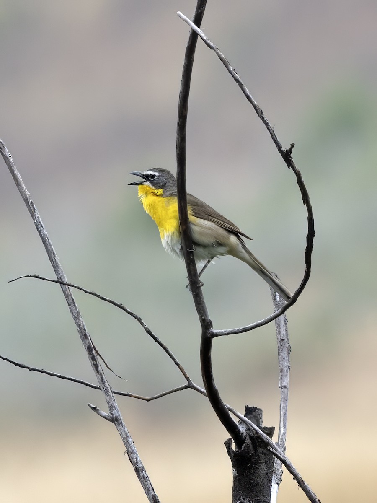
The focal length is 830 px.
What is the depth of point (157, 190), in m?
0.732
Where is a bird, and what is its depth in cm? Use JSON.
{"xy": [200, 226], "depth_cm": 70.8}
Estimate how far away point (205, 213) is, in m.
0.719
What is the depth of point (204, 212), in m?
0.720
